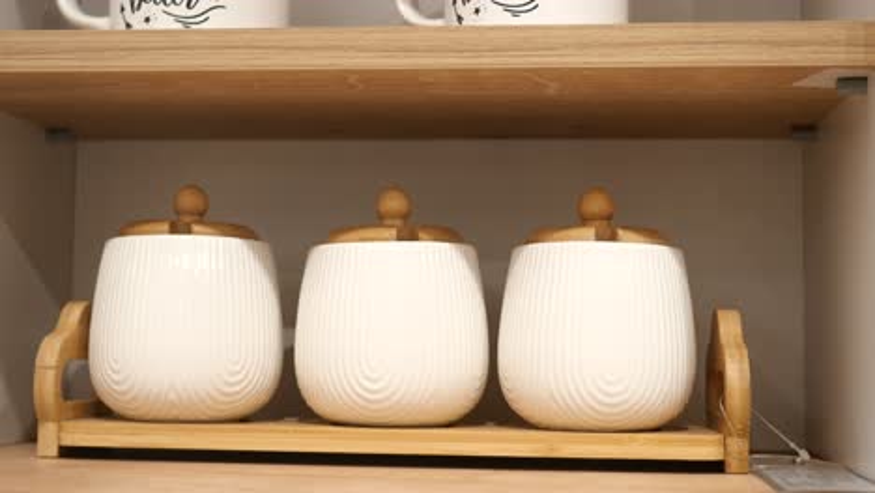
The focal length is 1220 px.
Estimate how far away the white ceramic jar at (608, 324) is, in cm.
81.2
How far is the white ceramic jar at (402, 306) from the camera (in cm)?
82.7
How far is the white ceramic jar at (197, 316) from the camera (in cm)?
84.8
